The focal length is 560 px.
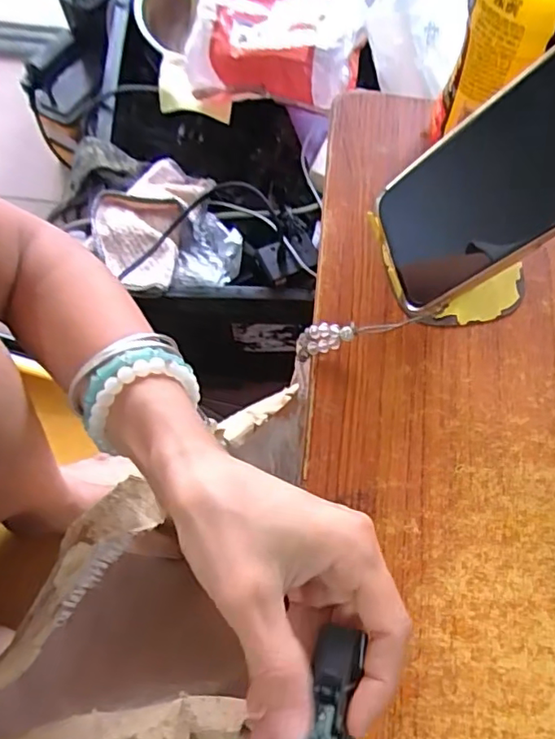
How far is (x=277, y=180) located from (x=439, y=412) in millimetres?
578

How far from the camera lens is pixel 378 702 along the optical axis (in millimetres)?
191

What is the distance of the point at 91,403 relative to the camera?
284 millimetres

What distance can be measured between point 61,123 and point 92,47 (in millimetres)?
142

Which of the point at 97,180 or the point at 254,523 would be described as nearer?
the point at 254,523

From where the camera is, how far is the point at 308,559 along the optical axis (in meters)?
0.20

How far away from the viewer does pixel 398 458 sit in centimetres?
32.0

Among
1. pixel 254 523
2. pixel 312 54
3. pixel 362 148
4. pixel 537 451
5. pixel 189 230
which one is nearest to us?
pixel 254 523

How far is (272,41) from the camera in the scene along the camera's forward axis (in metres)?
0.74

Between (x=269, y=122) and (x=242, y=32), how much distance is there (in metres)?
0.13

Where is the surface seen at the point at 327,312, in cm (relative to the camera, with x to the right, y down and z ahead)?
(3.5, -3.4, 35.4)

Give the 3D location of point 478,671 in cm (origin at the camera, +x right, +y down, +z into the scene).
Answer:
(10.8, 16.2, 27.1)

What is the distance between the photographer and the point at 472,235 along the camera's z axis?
41.2cm

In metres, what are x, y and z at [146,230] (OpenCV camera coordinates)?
(-0.145, -0.161, 0.727)

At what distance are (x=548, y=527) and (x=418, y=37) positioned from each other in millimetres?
406

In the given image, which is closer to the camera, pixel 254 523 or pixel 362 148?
pixel 254 523

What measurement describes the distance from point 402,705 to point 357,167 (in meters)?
0.34

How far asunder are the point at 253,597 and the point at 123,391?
0.13 m

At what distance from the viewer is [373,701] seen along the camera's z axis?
19.2 cm

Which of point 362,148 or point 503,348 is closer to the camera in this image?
point 503,348

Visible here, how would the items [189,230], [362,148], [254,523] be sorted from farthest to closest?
1. [189,230]
2. [362,148]
3. [254,523]

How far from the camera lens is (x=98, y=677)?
0.43 m

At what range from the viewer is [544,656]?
0.888 feet
